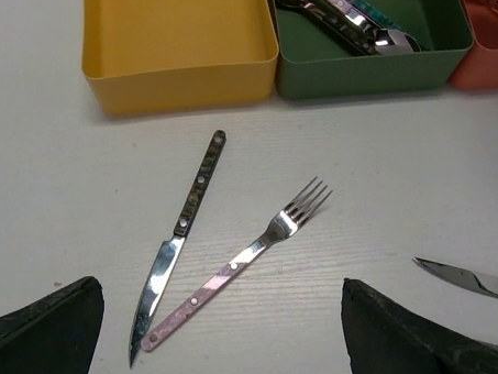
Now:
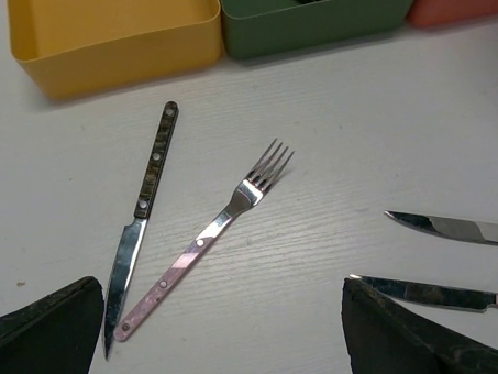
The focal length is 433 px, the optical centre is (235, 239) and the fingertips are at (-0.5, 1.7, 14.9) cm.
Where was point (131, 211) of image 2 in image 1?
[171, 228]
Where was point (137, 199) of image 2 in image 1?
[178, 218]
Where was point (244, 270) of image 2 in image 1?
[272, 297]
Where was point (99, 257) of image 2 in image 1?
[135, 268]
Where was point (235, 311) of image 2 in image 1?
[260, 336]
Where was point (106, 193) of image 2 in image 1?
[149, 208]
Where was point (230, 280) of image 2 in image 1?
[258, 305]
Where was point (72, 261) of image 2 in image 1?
[108, 268]
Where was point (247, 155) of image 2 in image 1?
[287, 189]
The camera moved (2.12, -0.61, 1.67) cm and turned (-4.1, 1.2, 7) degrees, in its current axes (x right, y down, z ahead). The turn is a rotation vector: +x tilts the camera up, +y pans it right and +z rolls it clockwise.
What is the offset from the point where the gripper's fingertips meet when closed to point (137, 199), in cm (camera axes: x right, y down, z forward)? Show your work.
In image 1: (178, 218)
Lens distortion: small
Without the rotation = (178, 218) rotated by (4.1, -1.2, -7) degrees = (164, 194)
Parallax in x = 164 - 137 = 27 px
Pixels from centre = 164 - 235 = -71 px
Depth = (focal length * move right - pixels from centre * move ahead) / parallax = (433 * 2.12 - (-71) * 1.67) / 27 = (917.96 - (-118.57)) / 27 = 1036.53 / 27 = 38.4 cm
Right of the camera = (x - centre x) * depth / focal length = (137 - 235) * 38.4 / 433 = -8.7 cm
Down from the camera = (y - centre y) * depth / focal length = (199 - 239) * 38.4 / 433 = -3.5 cm
Offset = (right, down, depth) - fingertips = (-8.7, -3.5, 38.4) - (-0.5, 1.7, 14.9) = (-8.2, -5.2, 23.5) cm
Between the fingers? no
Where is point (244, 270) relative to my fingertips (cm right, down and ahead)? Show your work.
In image 1: (272, 297)
Lens distortion: small
Without the rotation = (272, 297) rotated by (4.1, -1.2, -7) degrees = (268, 261)
Parallax in x = 268 - 244 = 24 px
Pixels from centre = 268 - 235 = 33 px
Depth = (focal length * move right - pixels from centre * move ahead) / parallax = (433 * 2.12 - 33 * 1.67) / 24 = (917.96 - 55.11) / 24 = 862.85 / 24 = 36.0 cm
Right of the camera = (x - centre x) * depth / focal length = (244 - 235) * 36.0 / 433 = 0.7 cm
Down from the camera = (y - centre y) * depth / focal length = (270 - 239) * 36.0 / 433 = 2.6 cm
Offset = (right, down, depth) - fingertips = (0.7, 2.6, 36.0) - (-0.5, 1.7, 14.9) = (1.2, 0.9, 21.1) cm
Between the fingers? no
